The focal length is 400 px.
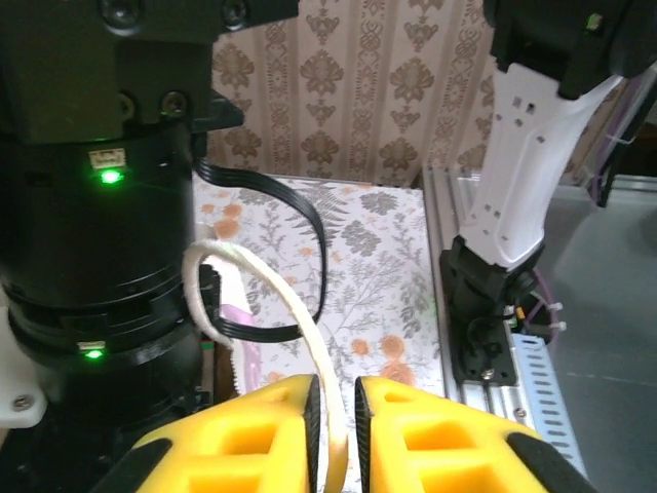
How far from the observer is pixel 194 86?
0.099 m

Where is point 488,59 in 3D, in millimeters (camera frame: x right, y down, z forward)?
(231, -278, 586)

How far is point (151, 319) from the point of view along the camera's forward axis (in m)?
0.121

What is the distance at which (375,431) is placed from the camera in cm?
6.7

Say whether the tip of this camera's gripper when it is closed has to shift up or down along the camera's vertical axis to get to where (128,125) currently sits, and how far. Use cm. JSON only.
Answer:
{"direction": "up", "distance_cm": 6.3}

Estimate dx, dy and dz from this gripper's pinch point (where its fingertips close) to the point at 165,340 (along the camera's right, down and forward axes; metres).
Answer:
(-0.055, -0.004, 0.034)

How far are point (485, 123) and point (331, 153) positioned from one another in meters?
0.267

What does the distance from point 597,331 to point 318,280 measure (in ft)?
1.201

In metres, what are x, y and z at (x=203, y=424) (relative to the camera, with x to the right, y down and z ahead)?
(-0.022, 0.031, 0.069)

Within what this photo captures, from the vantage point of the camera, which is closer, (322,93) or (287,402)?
(287,402)

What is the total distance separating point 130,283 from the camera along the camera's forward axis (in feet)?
0.362

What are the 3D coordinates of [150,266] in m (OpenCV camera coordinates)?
(-0.051, 0.005, 0.112)

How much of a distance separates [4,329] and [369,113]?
0.602 metres

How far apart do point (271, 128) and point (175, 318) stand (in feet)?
2.045

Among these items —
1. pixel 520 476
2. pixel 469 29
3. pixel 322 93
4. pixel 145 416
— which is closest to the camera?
pixel 520 476

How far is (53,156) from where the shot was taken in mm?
86

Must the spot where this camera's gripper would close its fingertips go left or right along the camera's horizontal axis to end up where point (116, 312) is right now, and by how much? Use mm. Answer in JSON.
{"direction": "left", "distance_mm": 63}

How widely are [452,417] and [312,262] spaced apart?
497mm

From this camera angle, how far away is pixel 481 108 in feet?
2.102

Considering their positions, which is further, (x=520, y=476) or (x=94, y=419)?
(x=94, y=419)

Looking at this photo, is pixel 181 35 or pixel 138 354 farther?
pixel 138 354

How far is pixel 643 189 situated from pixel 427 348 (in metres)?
0.557

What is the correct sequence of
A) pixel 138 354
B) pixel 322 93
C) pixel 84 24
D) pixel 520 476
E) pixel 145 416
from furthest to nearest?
pixel 322 93
pixel 145 416
pixel 138 354
pixel 84 24
pixel 520 476

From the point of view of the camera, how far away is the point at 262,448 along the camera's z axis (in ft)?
0.238

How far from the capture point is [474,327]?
1.550 ft

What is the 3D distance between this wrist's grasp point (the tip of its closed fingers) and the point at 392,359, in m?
0.391

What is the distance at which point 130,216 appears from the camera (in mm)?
101
